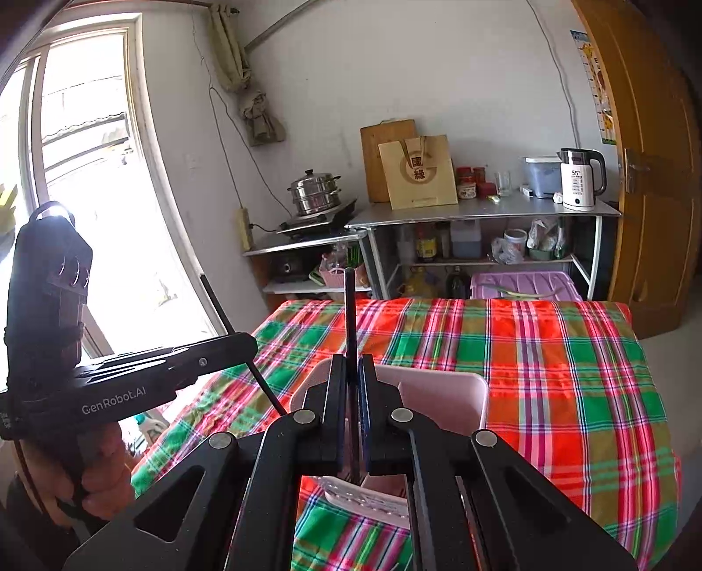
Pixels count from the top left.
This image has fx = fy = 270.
[INFO] pixel [402, 145] camera depth (mm): 1025
[INFO] pixel [449, 172] camera depth (mm): 1033
[INFO] pixel [389, 155] camera depth (mm): 1068
[INFO] pixel [304, 265] camera depth (mm): 1480
[INFO] pixel [407, 239] camera depth (mm): 1391
[INFO] pixel [487, 162] camera depth (mm): 1134
[INFO] Euclidean distance pixel [389, 155] to pixel [304, 265] (mm): 739
